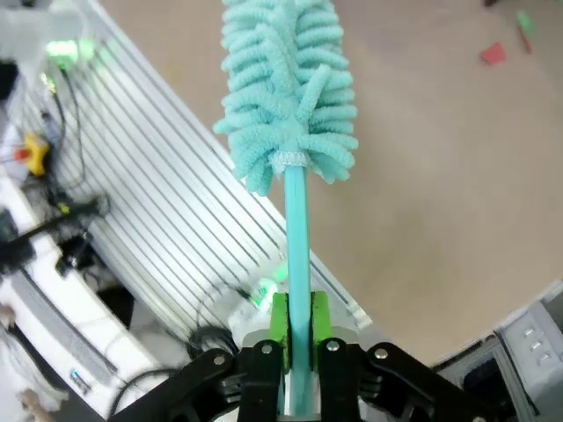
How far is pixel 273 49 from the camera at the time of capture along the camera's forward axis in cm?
11.7

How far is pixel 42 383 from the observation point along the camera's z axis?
39.20 inches

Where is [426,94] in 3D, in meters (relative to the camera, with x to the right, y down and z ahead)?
(0.176, -0.149, 0.334)

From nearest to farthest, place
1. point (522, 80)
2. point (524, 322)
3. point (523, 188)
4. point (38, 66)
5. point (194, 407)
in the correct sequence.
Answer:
point (194, 407)
point (522, 80)
point (523, 188)
point (38, 66)
point (524, 322)

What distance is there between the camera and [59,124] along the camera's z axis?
0.621 metres

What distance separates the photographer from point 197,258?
650 millimetres

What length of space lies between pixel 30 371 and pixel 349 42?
162.3cm

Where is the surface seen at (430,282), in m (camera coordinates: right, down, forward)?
(0.216, 0.092, 0.412)

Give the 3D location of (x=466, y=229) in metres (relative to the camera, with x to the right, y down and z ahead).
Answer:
(0.251, 0.014, 0.375)

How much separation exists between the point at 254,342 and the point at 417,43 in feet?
1.213

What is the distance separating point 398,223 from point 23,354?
4.936ft

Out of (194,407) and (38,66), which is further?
(38,66)

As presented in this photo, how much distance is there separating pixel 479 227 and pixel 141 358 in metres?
0.746

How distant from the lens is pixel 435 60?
12.44 inches

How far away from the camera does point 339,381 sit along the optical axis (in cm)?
8.4

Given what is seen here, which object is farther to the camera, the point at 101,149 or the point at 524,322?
the point at 524,322

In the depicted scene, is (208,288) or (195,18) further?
(208,288)

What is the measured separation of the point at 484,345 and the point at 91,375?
1.662 metres

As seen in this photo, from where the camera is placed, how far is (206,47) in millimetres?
371

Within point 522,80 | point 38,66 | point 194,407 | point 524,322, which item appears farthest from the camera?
point 524,322

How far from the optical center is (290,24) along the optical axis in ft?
0.405

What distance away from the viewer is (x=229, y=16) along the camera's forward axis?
129mm

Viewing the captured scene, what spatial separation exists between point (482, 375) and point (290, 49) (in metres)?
1.614
